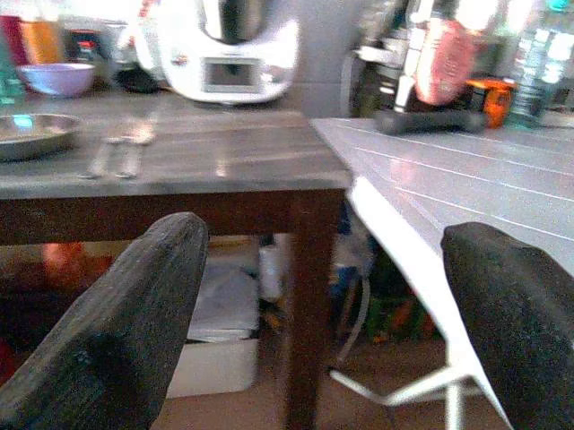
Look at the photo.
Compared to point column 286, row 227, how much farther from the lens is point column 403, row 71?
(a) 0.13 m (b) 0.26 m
(b)
